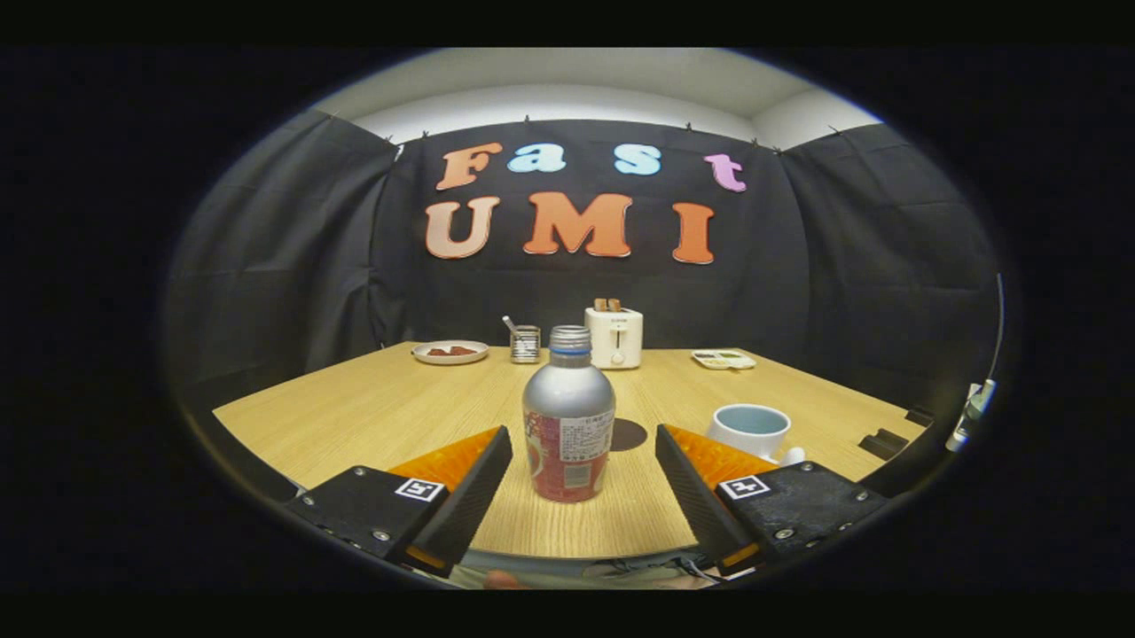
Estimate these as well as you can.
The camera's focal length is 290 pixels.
Prompt: Say which is more distant from the camera: the counter at pixel (372, 408) or the shallow tray at pixel (724, 359).
Response: shallow tray

Prompt: What's the z-distance of the toaster at pixel (614, 337) from the camera? (Unit: millimeters) No need to be exact.
Response: 629

Prompt: Which of the small tin at pixel (525, 344) and the dark round coaster at pixel (631, 434) is at the front, depth-wise?
Response: dark round coaster

